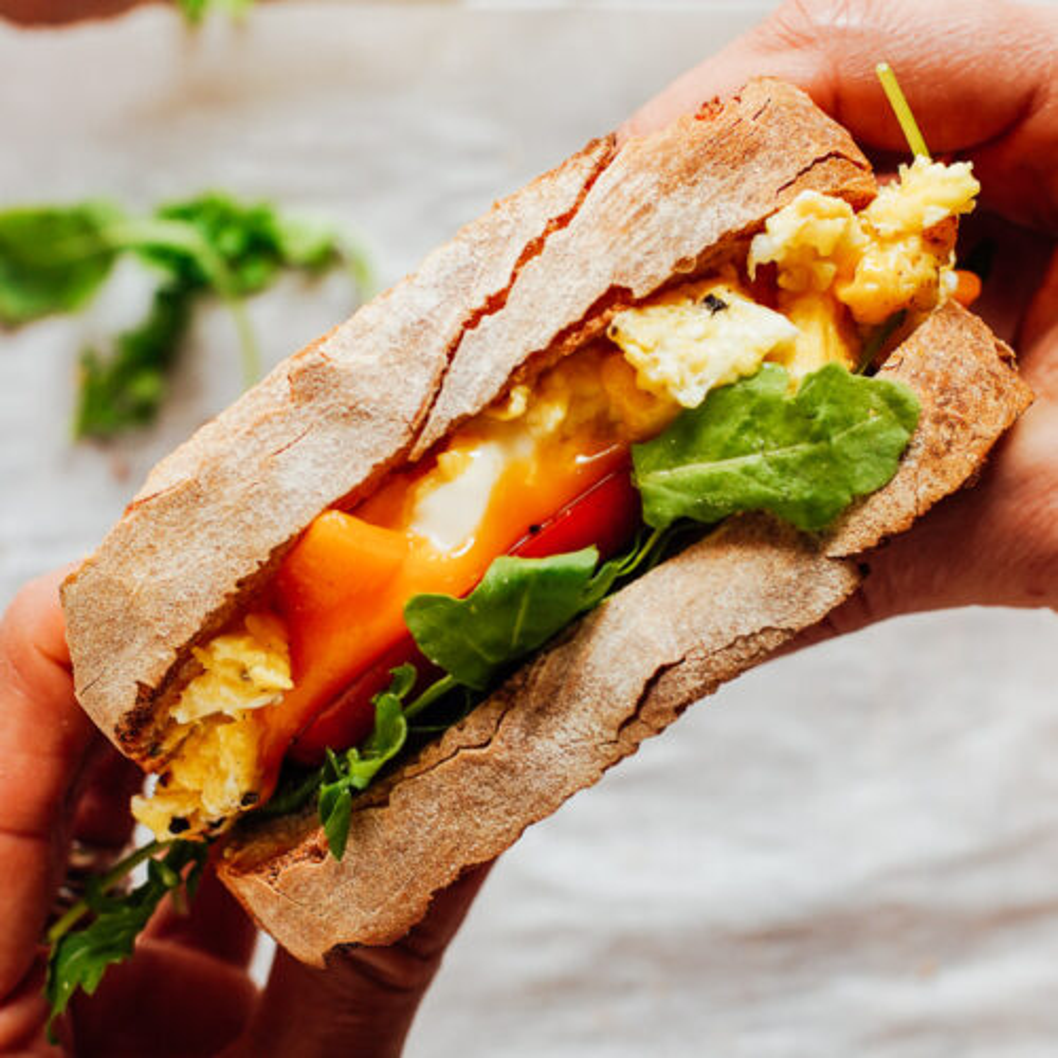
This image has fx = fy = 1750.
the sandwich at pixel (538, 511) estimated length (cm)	13.4
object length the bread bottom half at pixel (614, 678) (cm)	11.9
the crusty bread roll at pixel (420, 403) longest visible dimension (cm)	11.8
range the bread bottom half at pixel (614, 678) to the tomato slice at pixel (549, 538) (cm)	2.1
